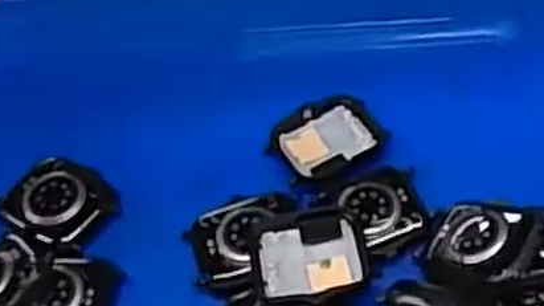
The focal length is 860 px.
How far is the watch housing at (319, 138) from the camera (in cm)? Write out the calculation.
Endpoints: (284, 162), (368, 112)
True span ≈ 4.2 cm
Span in the image = √((368 − 284)² + (162 − 112)²) = 98 px
Depth = focal length × true span ÷ span in the image = 860 × 4.2 ÷ 98 = 36.9 cm
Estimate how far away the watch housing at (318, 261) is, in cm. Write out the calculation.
Endpoints: (251, 259), (369, 259)
True span ≈ 4.4 cm
Span in the image = 369 − 251 = 118 px
Depth = focal length × true span ÷ span in the image = 860 × 4.4 ÷ 118 = 32.1 cm
